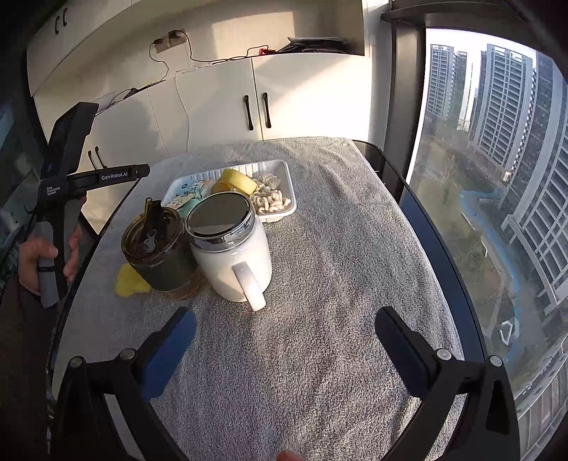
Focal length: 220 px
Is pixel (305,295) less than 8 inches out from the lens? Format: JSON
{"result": false}
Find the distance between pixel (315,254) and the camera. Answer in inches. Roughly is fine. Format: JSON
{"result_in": 12}
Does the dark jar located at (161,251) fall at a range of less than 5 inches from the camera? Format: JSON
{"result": false}
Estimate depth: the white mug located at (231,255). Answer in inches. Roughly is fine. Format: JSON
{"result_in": 8}
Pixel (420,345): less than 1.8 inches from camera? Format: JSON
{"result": false}
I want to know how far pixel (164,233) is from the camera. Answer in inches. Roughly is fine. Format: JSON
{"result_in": 9}
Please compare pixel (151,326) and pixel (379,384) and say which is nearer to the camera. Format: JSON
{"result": "pixel (379,384)"}
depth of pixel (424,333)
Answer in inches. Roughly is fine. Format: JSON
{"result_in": 8}
